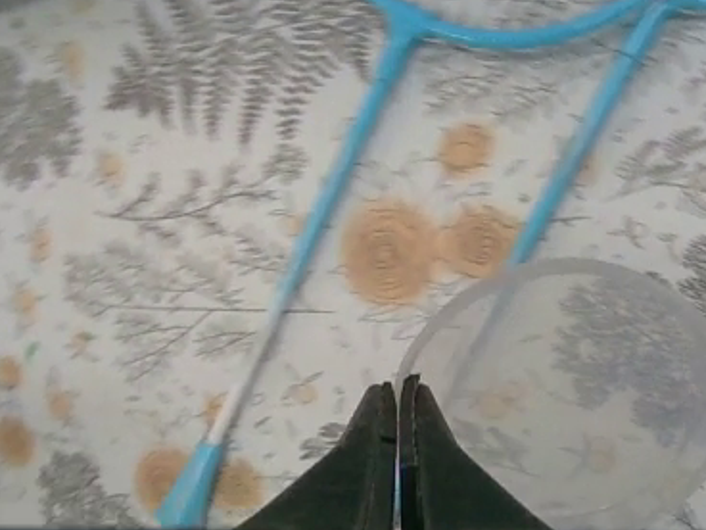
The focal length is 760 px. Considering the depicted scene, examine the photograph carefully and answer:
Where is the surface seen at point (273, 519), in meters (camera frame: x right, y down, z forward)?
(-0.009, 0.028, 0.082)

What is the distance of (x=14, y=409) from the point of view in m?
0.427

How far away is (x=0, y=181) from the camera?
16.37 inches

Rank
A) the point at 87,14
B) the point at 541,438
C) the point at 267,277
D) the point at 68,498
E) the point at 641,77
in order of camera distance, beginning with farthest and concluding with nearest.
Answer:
1. the point at 68,498
2. the point at 87,14
3. the point at 267,277
4. the point at 541,438
5. the point at 641,77

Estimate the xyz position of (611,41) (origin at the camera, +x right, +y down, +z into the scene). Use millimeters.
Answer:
(97, -84, 280)

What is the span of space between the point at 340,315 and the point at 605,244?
0.390ft

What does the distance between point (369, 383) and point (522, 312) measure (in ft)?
0.252

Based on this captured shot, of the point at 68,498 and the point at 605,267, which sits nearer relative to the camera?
the point at 605,267

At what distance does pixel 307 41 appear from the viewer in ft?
1.092

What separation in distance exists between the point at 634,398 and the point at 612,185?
83mm

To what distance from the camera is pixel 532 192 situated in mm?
297

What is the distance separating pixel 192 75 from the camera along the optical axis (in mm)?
360

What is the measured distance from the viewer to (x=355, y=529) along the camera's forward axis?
3.02 inches

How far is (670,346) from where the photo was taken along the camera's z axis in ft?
0.915

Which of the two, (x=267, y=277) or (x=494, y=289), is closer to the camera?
(x=494, y=289)

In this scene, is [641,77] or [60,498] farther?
[60,498]

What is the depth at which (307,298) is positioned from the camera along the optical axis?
343mm

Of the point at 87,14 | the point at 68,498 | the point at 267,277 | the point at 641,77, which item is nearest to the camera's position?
the point at 641,77

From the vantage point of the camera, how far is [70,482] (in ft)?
1.360

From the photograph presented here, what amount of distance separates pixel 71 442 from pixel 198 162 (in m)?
0.171

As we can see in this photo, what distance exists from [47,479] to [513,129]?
0.314 meters

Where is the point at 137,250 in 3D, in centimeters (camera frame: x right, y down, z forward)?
(-10.6, -0.7, 38.2)

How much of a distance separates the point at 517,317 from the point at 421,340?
4.2 cm
